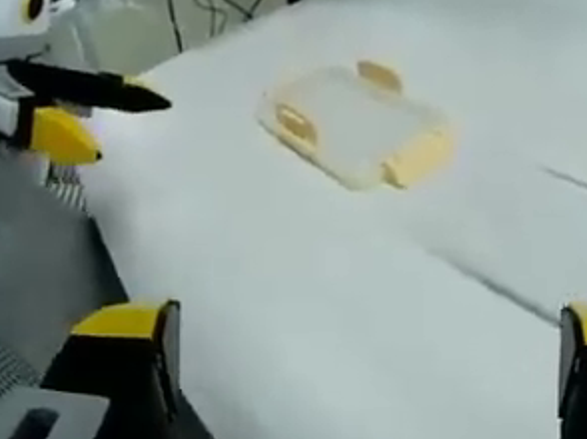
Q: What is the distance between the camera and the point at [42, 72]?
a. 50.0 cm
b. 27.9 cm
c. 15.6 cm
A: b
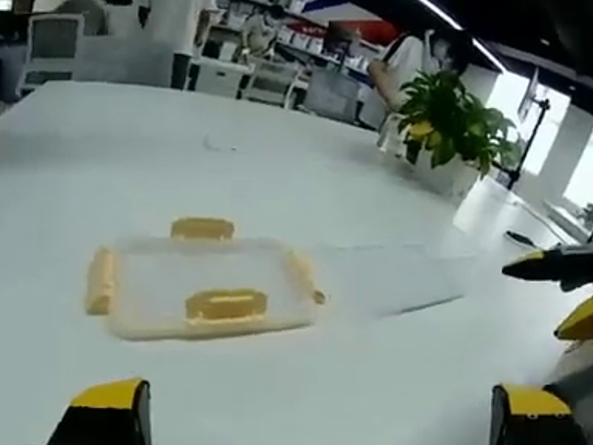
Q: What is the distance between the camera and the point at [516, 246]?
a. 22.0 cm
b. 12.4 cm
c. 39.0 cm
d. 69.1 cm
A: d
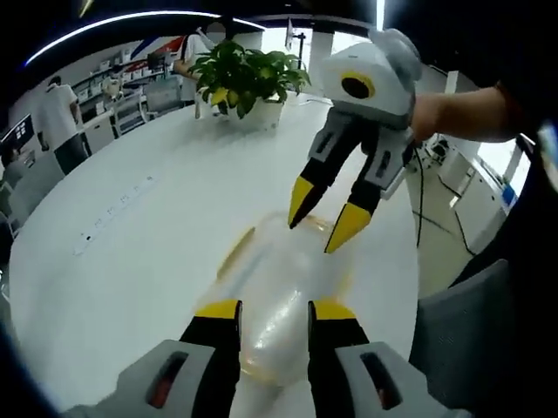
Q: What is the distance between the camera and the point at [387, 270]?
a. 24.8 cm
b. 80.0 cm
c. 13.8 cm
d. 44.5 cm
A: a
